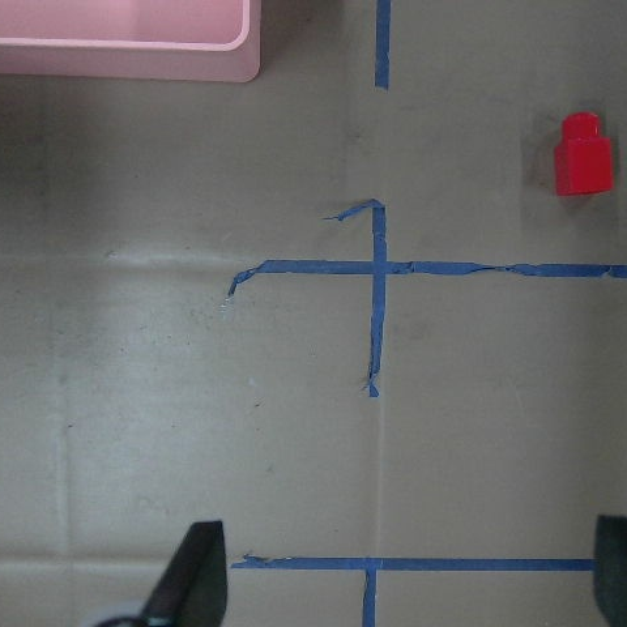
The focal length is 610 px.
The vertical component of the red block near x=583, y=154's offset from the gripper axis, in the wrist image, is 0.140 m up.
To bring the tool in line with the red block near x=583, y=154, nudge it right.
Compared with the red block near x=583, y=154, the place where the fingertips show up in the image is lower.
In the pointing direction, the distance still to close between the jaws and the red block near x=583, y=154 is 0.292 m.
